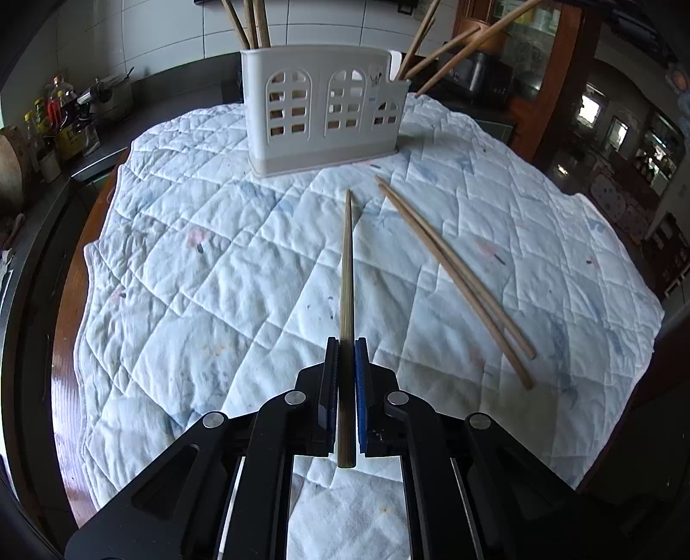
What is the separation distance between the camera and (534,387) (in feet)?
0.498

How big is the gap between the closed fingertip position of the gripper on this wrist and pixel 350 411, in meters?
0.039

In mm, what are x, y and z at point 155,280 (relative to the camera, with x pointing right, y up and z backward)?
(-160, -1, -179)

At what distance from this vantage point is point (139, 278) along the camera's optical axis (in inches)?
6.99

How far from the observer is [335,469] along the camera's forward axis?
119mm

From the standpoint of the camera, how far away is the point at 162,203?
0.237m

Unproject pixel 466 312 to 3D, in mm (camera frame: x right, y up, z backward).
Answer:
(90, -26, -188)

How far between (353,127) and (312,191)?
0.310 feet

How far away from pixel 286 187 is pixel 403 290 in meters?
0.162

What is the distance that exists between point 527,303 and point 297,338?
0.197 m

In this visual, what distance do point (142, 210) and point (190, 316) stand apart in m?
0.173

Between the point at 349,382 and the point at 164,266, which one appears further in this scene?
the point at 164,266

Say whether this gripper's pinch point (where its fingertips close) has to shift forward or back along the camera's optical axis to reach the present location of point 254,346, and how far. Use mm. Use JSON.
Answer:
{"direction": "forward", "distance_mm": 28}

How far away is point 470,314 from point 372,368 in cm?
12.2

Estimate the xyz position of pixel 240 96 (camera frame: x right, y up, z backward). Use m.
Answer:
(-0.293, 0.496, -0.558)

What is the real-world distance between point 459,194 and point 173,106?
2.772ft

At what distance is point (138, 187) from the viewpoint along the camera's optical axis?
0.256 meters

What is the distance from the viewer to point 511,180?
346mm

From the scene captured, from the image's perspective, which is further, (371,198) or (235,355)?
(371,198)

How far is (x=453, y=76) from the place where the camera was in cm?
77.7

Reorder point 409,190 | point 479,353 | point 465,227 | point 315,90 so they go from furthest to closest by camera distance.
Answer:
point 409,190 > point 465,227 > point 315,90 > point 479,353

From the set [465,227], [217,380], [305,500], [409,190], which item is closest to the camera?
[305,500]

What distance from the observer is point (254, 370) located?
0.487 ft

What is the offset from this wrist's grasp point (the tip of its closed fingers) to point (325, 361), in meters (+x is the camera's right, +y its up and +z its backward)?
(-0.009, 0.002, 0.030)

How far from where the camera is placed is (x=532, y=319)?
188 millimetres

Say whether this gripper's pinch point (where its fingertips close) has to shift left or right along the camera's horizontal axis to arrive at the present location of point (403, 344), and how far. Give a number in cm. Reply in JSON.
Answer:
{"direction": "right", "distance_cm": 3.7}

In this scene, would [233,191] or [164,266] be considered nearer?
[164,266]
